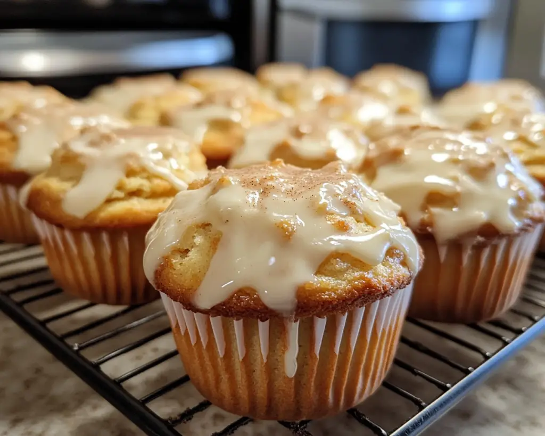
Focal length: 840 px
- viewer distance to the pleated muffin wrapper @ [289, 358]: 0.220 m
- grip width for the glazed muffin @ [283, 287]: 0.072 m
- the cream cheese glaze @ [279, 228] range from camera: 0.214 m
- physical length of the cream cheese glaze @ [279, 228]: 0.066 m
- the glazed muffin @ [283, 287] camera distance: 0.208 m
